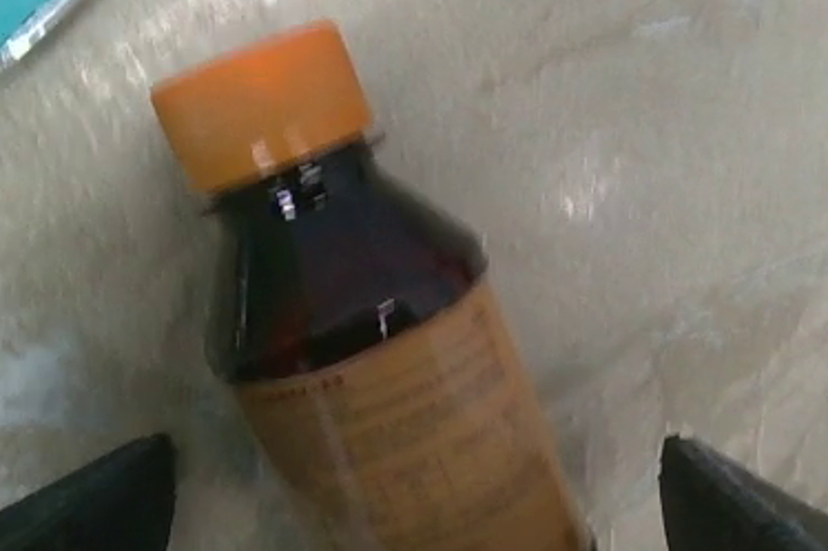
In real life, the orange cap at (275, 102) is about 1.1 inches long.
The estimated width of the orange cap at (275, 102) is 0.6 inches.
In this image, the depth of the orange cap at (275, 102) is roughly 4.5 inches.
